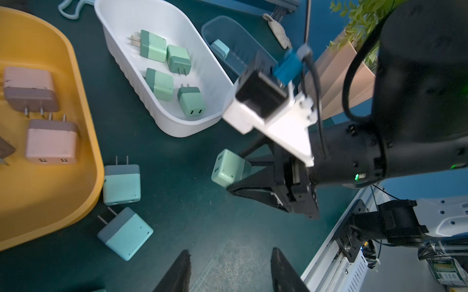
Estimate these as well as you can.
Please check if the light blue plug @ (127, 231)'s width goes beyond 10 centimeters. True or false?
false
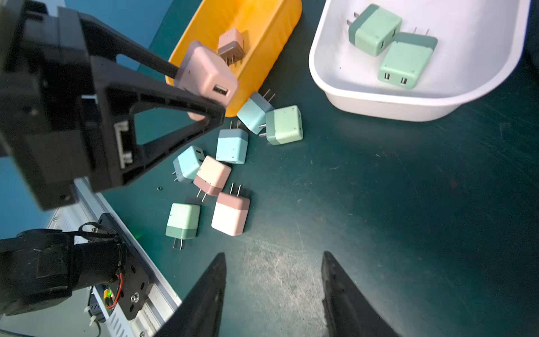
Please check if the mint green plug @ (407, 59)'s width goes beyond 6.7 centimeters. True or false?
false
